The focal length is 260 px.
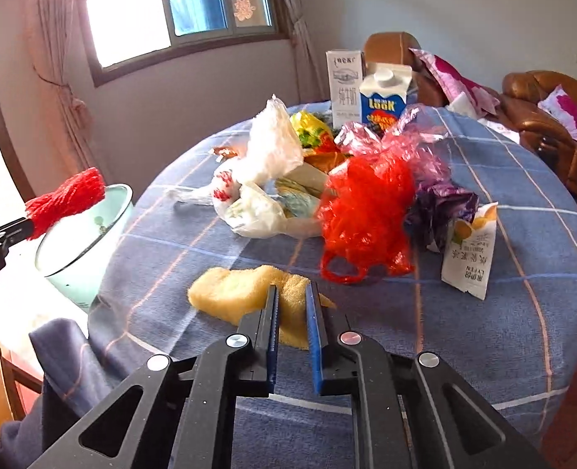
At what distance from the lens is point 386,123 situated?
322mm

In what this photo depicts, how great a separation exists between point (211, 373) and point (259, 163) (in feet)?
0.466

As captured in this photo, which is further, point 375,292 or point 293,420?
point 375,292

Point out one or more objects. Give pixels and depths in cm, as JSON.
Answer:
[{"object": "blue milk carton", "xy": [384, 98], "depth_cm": 29.9}, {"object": "snack sachet", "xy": [473, 254], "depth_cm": 14.2}, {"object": "purple wrapper", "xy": [442, 208], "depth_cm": 14.3}, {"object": "yellow sponge", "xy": [246, 291], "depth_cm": 12.5}, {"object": "white plastic bag", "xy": [267, 150], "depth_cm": 17.0}, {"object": "red plastic bag", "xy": [365, 212], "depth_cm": 12.2}]

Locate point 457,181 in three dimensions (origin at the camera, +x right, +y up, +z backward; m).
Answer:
(0.183, 0.056, -0.230)

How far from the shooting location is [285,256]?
189 mm

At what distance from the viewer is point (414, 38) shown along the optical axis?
1.159 m

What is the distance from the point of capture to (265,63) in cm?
177.3

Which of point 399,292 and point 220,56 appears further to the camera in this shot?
point 220,56

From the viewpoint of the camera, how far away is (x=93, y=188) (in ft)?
0.639

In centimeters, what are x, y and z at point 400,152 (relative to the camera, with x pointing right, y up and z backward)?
(7.8, 5.7, -16.0)

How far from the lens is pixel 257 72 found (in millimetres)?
1735

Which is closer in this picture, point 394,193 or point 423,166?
point 394,193

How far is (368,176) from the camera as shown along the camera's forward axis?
0.119m

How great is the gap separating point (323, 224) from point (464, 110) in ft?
4.240

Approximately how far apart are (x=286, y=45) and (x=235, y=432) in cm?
257.5

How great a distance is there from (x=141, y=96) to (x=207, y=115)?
0.510 metres

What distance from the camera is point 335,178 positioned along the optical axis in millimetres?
122
